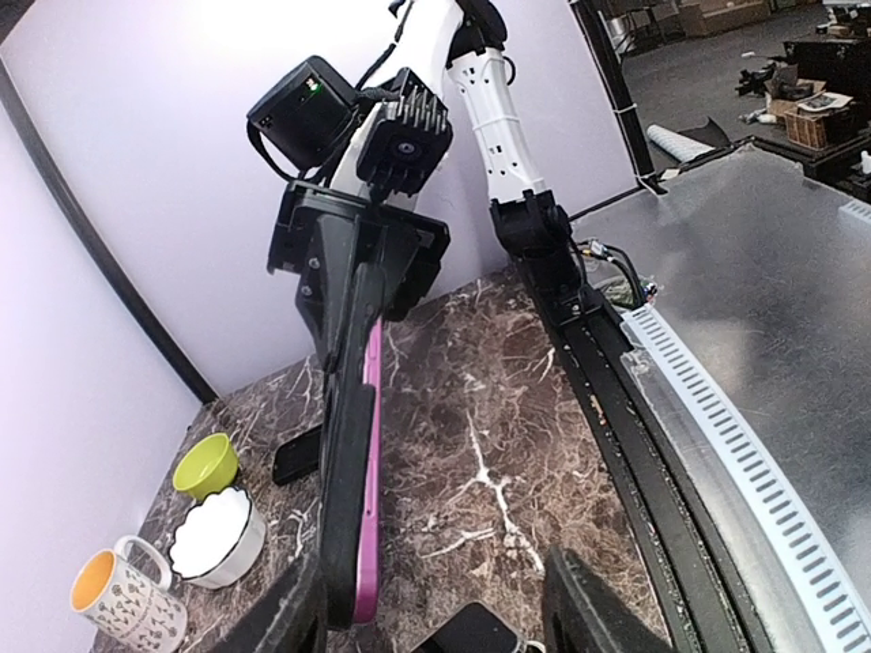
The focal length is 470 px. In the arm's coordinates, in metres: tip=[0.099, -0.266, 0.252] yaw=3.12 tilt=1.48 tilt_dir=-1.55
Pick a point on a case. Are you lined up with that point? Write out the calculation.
Case: pixel (365, 558)
Where the gripper would land, going straight down: below the image
Error right in the image: about -0.032 m
Error up in the image: about 0.023 m
Image right, in the arm's axes = (cos(yaw), sin(yaw)) = (cos(3.12), sin(3.12)) = (-1.000, 0.022)
Image up, in the arm's axes = (-sin(yaw), cos(yaw)) = (-0.022, -1.000)
Move = error right * image right + error up * image up = -0.032 * (-1.000, 0.022) + 0.023 * (-0.022, -1.000) = (0.031, -0.024) m
Target = tip + move = (0.099, -0.266) + (0.031, -0.024) = (0.130, -0.290) m
Length of the move = sqrt(0.031^2 + (-0.024)^2) = 0.039 m
Lined up (within 0.02 m)? 0.039 >= 0.02, so no
